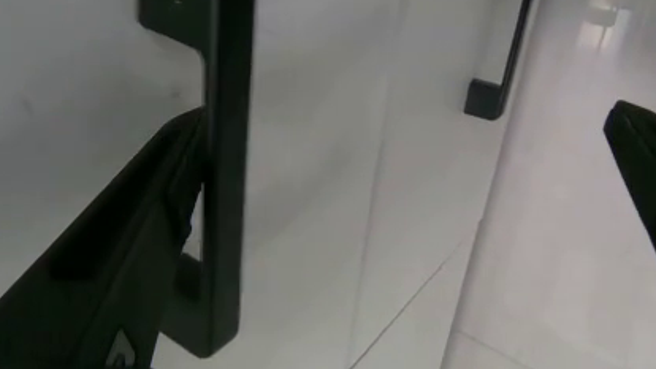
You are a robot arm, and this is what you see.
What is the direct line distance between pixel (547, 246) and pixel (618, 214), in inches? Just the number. 3.1
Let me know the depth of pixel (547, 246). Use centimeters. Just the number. 52.6
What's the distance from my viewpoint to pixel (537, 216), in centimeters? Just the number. 51.9
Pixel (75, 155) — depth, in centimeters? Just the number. 10.5
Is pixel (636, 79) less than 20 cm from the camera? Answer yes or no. No
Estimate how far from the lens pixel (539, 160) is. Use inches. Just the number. 19.5
